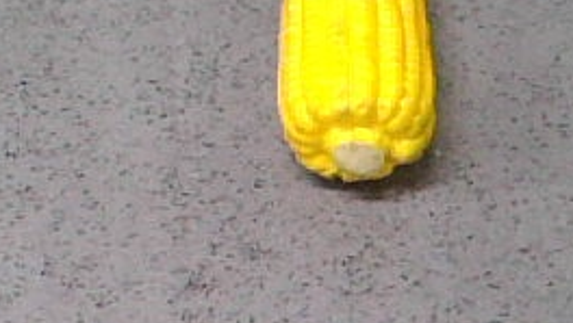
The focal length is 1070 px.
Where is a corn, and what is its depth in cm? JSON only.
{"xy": [357, 74], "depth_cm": 33.8}
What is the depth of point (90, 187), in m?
0.370
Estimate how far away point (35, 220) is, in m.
0.362
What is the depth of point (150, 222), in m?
0.358
